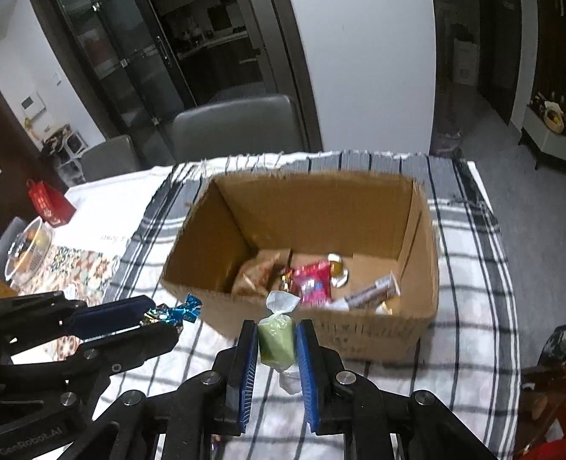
Tell me how far it is between the white wall located at (362, 48) and the grey chair located at (235, 127). (Unit: inches)
Answer: 31
how far apart the spot at (225, 308) and the box located at (401, 334)
(Unit: inches)
Answer: 6
Does the white wall located at (362, 48) sit beyond the 79 inches mark from the camera?
Answer: no
So how far away from us is the grey chair located at (235, 127) in this picture? (Unit: inches)
Answer: 24
